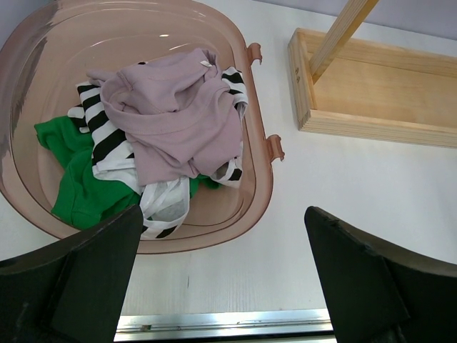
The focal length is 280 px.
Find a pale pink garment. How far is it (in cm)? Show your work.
Location: (170, 103)
Edge pixels: (120, 129), (232, 106)
Size in pixels = √((232 − 120)² + (129 − 106)²) = 114 px
Physical size ≈ 14.9 cm
Distance = focal length × physical size ÷ size in pixels = 280 × 14.9 ÷ 114 = 36.6 cm
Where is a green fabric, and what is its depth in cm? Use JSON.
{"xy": [88, 200], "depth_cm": 32.4}
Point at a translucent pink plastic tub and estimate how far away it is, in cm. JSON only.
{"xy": [70, 37], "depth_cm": 44.5}
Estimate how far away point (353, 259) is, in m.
0.092
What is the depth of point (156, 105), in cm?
33.0
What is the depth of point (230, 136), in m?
0.368
